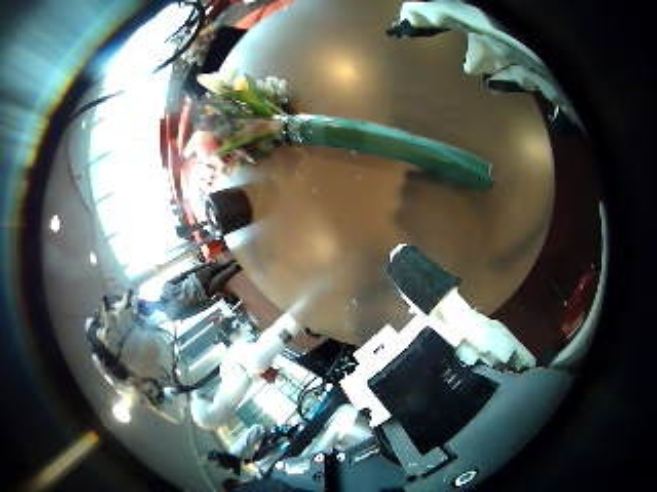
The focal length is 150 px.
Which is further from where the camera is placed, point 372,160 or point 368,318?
point 368,318

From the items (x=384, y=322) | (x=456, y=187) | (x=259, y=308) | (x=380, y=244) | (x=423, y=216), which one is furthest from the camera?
(x=259, y=308)

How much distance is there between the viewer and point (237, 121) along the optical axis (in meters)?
0.170

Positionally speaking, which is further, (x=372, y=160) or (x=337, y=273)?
(x=337, y=273)

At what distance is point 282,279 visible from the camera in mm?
438

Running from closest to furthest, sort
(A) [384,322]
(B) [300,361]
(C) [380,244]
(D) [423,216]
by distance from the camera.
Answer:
(D) [423,216] → (C) [380,244] → (A) [384,322] → (B) [300,361]

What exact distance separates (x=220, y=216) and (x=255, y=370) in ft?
1.558

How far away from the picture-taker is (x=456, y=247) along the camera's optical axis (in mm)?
157

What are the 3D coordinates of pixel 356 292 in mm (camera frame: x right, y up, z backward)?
(64, -97, -292)

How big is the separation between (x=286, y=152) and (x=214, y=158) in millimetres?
130

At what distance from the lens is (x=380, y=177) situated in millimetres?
181

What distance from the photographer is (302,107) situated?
7.39 inches

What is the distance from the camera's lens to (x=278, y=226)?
13.47 inches

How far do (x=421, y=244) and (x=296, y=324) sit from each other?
523mm

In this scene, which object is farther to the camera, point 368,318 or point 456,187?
point 368,318

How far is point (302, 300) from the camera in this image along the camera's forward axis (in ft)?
1.387

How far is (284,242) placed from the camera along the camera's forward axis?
1.162 ft

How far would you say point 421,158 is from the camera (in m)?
0.119

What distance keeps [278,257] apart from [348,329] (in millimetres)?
261

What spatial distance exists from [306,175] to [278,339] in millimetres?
524

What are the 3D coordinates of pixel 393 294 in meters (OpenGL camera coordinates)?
(0.119, -0.089, -0.245)

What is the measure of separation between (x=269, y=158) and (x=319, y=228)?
168mm

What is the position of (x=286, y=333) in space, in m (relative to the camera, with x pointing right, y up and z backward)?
(-0.134, -0.328, -0.502)
